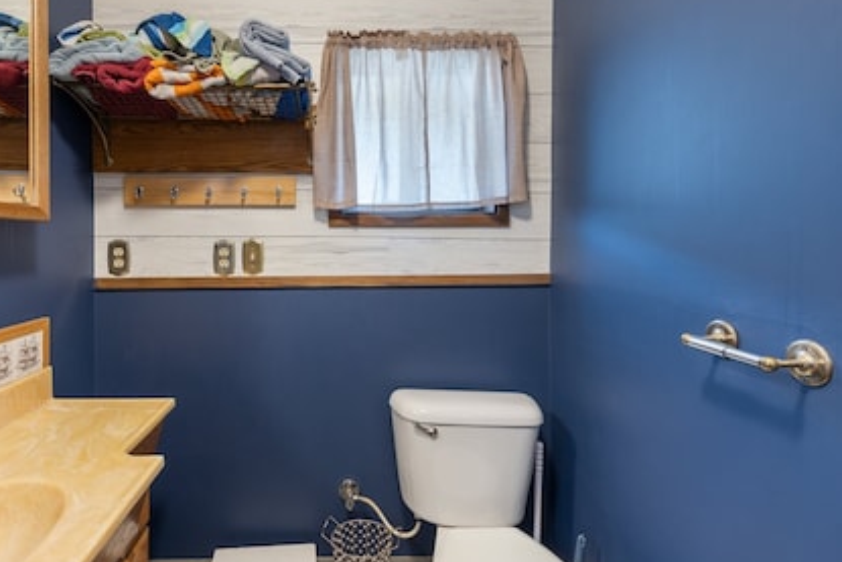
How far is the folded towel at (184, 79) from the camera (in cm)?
144.5
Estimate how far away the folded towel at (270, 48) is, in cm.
146.1
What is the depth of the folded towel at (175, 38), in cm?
147.0
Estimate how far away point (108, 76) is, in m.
1.438
